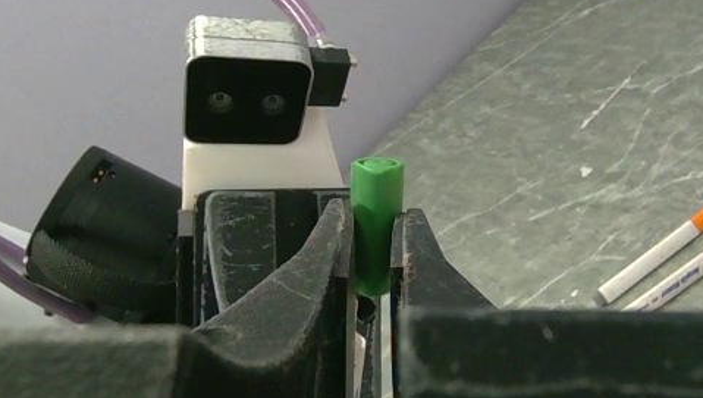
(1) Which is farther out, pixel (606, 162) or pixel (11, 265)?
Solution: pixel (606, 162)
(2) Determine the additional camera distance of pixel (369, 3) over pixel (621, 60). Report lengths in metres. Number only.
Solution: 0.154
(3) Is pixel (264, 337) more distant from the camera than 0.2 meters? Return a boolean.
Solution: false
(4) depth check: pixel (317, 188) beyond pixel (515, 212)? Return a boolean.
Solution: false
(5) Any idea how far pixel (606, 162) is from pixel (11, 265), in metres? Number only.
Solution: 0.469
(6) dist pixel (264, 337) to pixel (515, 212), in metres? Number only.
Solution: 0.540
